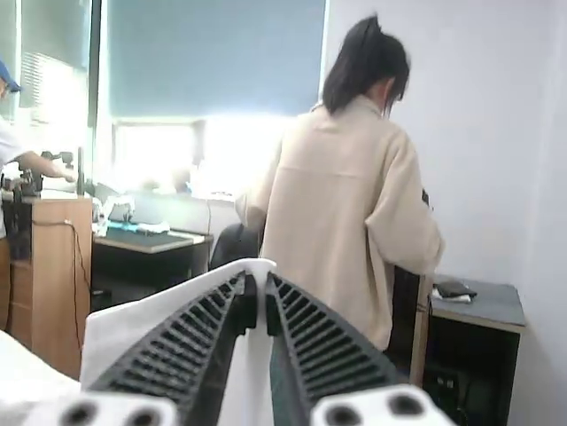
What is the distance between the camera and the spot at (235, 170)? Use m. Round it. 2.5 m
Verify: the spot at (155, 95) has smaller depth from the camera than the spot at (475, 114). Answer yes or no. no
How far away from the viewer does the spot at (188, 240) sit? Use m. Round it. 2.4 m
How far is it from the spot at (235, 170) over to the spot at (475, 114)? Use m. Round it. 1.4 m
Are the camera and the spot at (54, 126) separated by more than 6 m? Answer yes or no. no
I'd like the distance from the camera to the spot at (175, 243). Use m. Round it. 2.3 m
